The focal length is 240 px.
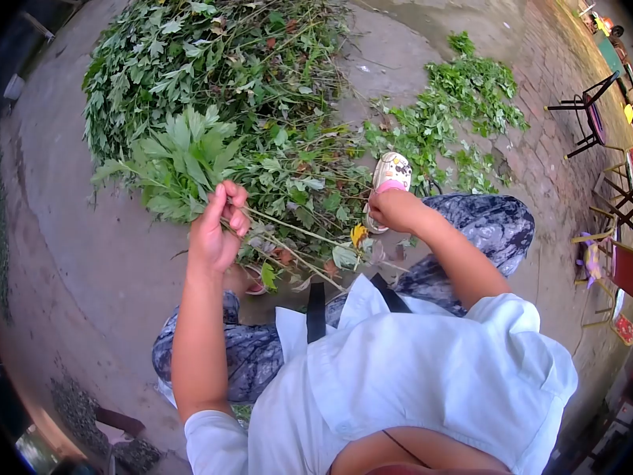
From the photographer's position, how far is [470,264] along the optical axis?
307 mm

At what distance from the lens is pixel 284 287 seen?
2.667 feet

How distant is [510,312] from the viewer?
0.178 m

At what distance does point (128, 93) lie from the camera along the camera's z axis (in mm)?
352

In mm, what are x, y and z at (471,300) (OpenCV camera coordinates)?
(250, 104, 325)

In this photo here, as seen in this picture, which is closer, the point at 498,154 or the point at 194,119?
the point at 194,119

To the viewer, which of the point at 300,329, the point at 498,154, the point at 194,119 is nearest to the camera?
the point at 194,119

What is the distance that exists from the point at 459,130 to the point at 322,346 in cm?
89.7

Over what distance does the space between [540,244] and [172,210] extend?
4.393 feet

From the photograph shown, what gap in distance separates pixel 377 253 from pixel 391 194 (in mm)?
147

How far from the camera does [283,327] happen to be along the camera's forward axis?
1.360ft

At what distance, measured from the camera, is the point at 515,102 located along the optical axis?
73.2 centimetres

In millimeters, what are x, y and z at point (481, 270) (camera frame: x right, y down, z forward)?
(248, 52, 302)

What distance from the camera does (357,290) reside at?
1.217 feet

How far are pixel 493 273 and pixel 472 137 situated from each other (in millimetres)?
716

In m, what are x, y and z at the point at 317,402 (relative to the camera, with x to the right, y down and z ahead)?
(0.001, 0.162, 0.197)

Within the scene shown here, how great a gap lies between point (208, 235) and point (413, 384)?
10.50 inches

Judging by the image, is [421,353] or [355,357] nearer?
[421,353]

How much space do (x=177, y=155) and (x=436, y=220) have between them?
37.0cm

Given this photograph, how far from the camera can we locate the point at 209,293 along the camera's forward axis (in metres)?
0.281

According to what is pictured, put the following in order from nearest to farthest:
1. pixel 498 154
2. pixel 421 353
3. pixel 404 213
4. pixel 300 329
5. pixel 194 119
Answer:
pixel 421 353
pixel 194 119
pixel 404 213
pixel 300 329
pixel 498 154

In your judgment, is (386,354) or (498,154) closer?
(386,354)

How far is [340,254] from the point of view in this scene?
0.295m
